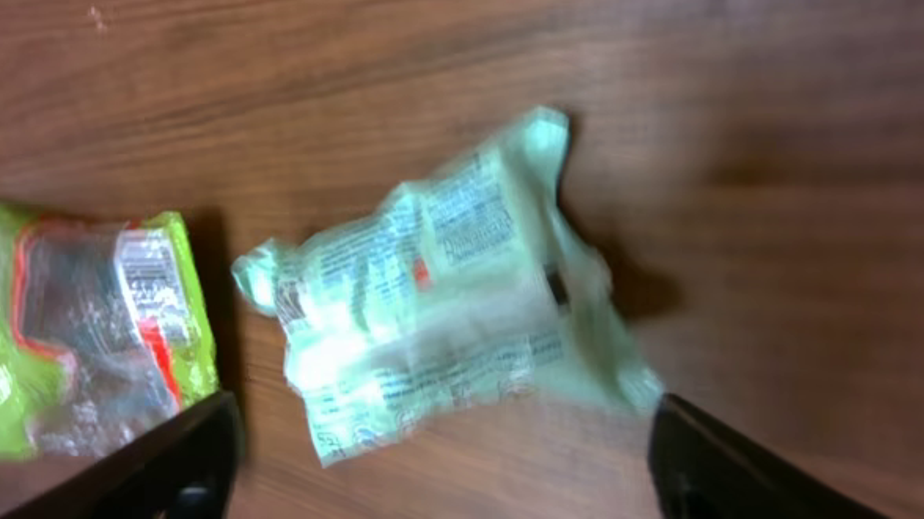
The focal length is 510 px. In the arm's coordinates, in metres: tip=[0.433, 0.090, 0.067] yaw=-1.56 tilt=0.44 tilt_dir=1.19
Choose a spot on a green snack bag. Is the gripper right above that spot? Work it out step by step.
Green snack bag: pixel (91, 346)
Spot straight below the gripper: (513, 319)
Gap right in the picture ≈ -0.190 m
Gap up in the picture ≈ -0.050 m
Picture right, in the arm's axes = (cos(yaw), sin(yaw)) = (cos(-1.56), sin(-1.56)) = (0.011, -1.000)
Picture up, in the arm's axes = (-sin(yaw), cos(yaw)) = (1.000, 0.011)
Move = gap right * picture right + gap up * picture up = -0.190 * (0.011, -1.000) + (-0.050) * (1.000, 0.011) = (-0.052, 0.189) m
New position = tip + move = (0.433, 0.090) + (-0.052, 0.189) = (0.381, 0.279) m
Distance to move = sqrt((-0.052)^2 + 0.189^2) = 0.196 m
Lined up (within 0.02 m)? 0.196 >= 0.02, so no
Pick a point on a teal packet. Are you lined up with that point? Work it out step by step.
Teal packet: pixel (437, 301)
Spot straight below the gripper: (513, 319)
Gap right in the picture ≈ -0.021 m
Gap up in the picture ≈ 0.002 m
Picture right, in the arm's axes = (cos(yaw), sin(yaw)) = (cos(-1.56), sin(-1.56)) = (0.011, -1.000)
Picture up, in the arm's axes = (-sin(yaw), cos(yaw)) = (1.000, 0.011)
Move = gap right * picture right + gap up * picture up = -0.021 * (0.011, -1.000) + 0.002 * (1.000, 0.011) = (0.002, 0.021) m
New position = tip + move = (0.433, 0.090) + (0.002, 0.021) = (0.435, 0.111) m
Distance to move = sqrt(0.002^2 + 0.021^2) = 0.021 m
Lined up (within 0.02 m)? 0.021 >= 0.02, so no
